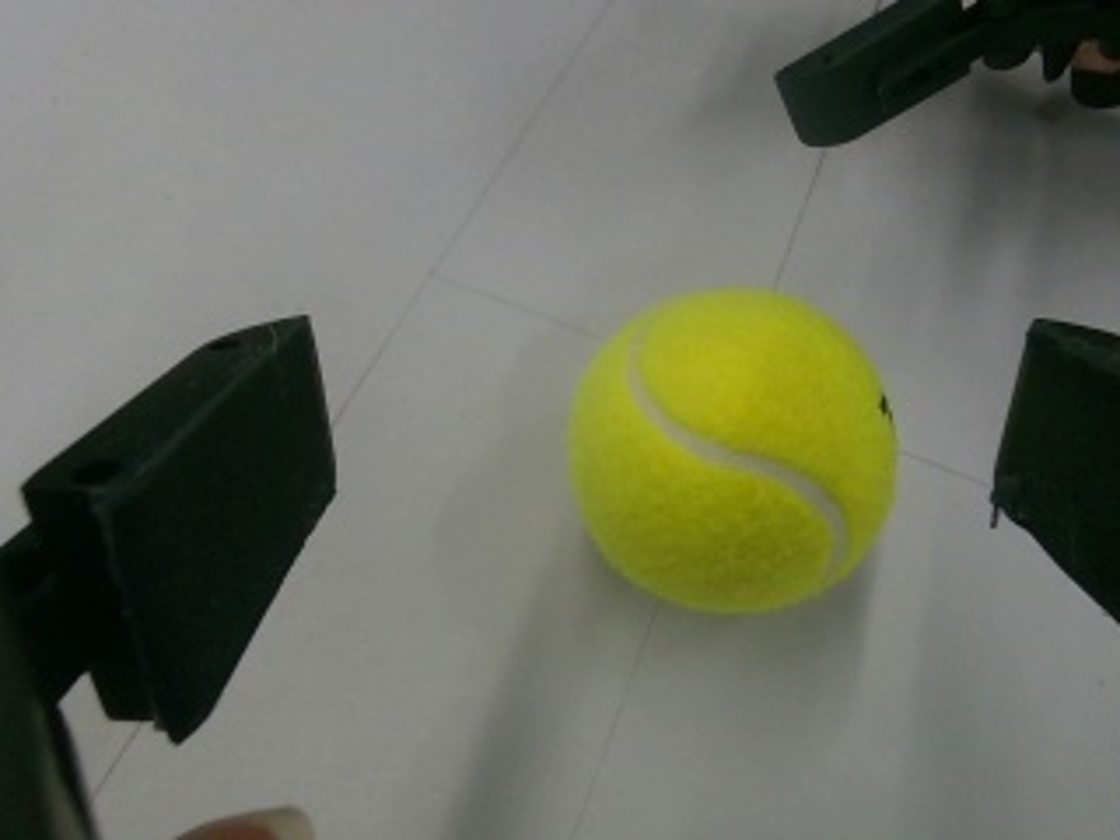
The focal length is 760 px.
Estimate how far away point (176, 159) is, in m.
0.23
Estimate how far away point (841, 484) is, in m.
0.13
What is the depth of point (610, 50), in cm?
27.2
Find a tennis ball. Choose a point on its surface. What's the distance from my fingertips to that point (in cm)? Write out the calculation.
Where the fingertips would meet: pixel (649, 387), depth ~ 10.8 cm
Tennis ball: pixel (733, 425), depth ~ 13.0 cm
Ahead = object depth - fingertip depth = 13.0 - 10.8 = 2.2 cm
Right of the fingertips ~ 1.5 cm
Down from the fingertips ~ 0.5 cm
Straight-line distance = sqrt(ahead**2 + right**2 + down**2) = sqrt(2.2**2 + 1.5**2 + 0.5**2) = 2.7 cm
